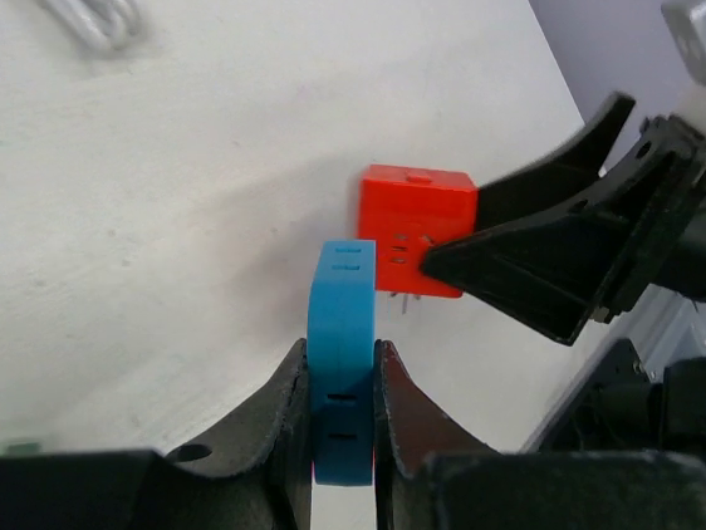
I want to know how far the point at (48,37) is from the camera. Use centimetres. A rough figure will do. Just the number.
29
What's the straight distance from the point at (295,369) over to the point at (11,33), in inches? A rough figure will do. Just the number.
11
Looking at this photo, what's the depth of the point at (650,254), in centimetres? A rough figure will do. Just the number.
19
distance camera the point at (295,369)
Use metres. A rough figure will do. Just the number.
0.12
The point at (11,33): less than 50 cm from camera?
yes
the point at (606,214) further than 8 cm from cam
yes
